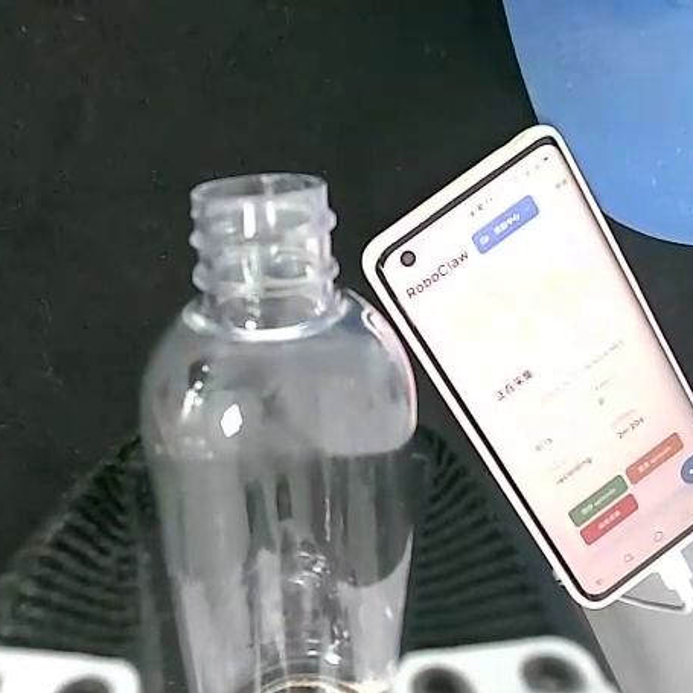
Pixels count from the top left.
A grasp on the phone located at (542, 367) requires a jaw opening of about 7.5 cm.
